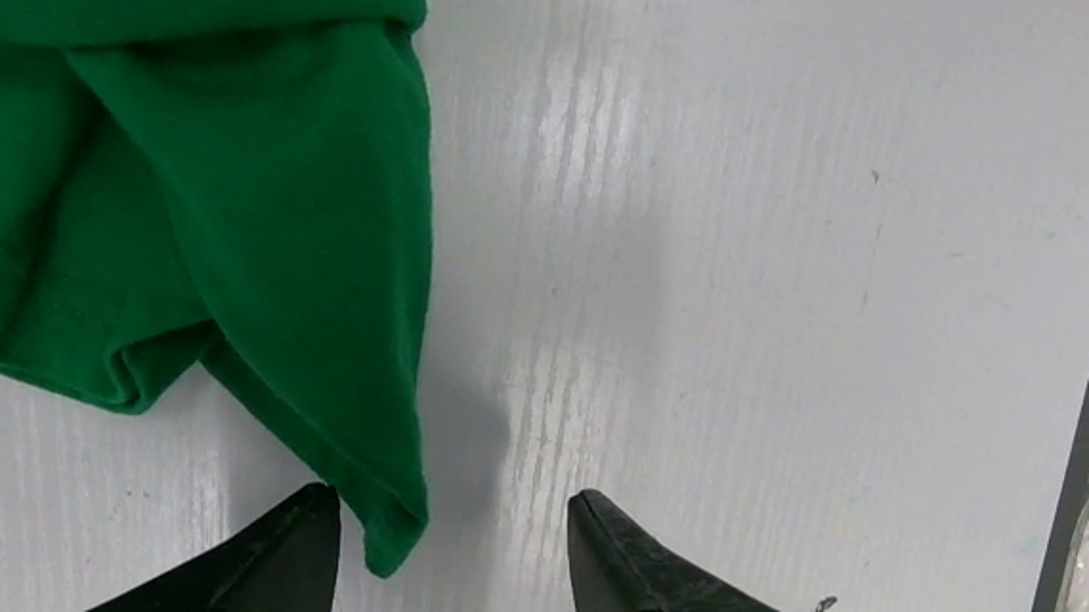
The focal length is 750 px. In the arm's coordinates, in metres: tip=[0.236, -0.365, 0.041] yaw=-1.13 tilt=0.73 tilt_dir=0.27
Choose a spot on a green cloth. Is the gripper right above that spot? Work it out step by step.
Green cloth: pixel (148, 153)
Spot straight below the gripper: (440, 465)
Offset right in the picture: about -0.047 m
Offset up in the picture: about 0.061 m
Picture right, in the arm's axes = (cos(yaw), sin(yaw)) = (cos(-1.13), sin(-1.13)) = (0.427, -0.904)
Picture up, in the arm's axes = (-sin(yaw), cos(yaw)) = (0.904, 0.427)
Move = offset right * picture right + offset up * picture up = -0.047 * (0.427, -0.904) + 0.061 * (0.904, 0.427) = (0.035, 0.069) m
Target = tip + move = (0.236, -0.365) + (0.035, 0.069) = (0.271, -0.296) m
Distance to move = sqrt(0.035^2 + 0.069^2) = 0.077 m
Lined up (within 0.02 m)? 0.077 >= 0.02, so no
